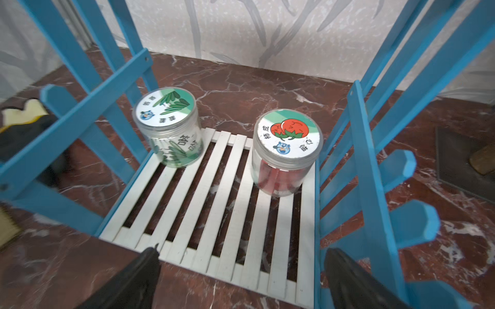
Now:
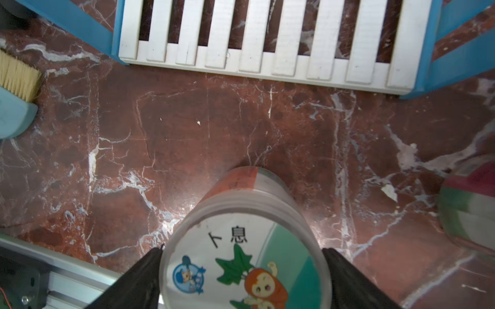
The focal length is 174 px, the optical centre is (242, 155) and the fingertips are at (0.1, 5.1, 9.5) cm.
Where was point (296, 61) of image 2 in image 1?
[233, 269]
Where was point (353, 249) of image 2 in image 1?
out of view
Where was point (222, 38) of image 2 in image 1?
[185, 238]
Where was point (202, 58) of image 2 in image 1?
[166, 252]
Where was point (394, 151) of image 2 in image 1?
out of view
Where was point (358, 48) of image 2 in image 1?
[274, 266]
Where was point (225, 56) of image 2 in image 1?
[183, 254]
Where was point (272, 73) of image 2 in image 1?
[215, 275]
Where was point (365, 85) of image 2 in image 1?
[281, 299]
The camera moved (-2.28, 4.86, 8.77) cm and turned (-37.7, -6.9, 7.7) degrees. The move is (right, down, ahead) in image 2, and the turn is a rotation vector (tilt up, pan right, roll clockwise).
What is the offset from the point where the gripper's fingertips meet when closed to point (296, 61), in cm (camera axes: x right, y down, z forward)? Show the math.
In image 1: (233, 269)
Lens distortion: small, but non-square pixels can throw off triangulation
Depth ≈ 15.2 cm
Right of the camera ≈ 4.8 cm
Down from the camera ≈ -7.7 cm
From the fingertips = (right, down, depth) - fingertips = (4.8, -7.7, 15.2) - (0.1, 5.1, 9.5) = (4.7, -12.8, 5.7) cm
Between the fingers? no
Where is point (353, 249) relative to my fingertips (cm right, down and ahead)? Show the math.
In image 1: out of view, so can't triangulate
Depth ≈ 16.4 cm
Right of the camera ≈ 10.6 cm
Down from the camera ≈ 8.2 cm
From the fingertips = (right, down, depth) - fingertips = (10.6, 8.2, 16.4) - (0.1, 5.1, 9.5) = (10.5, 3.1, 6.9) cm
Between the fingers? no
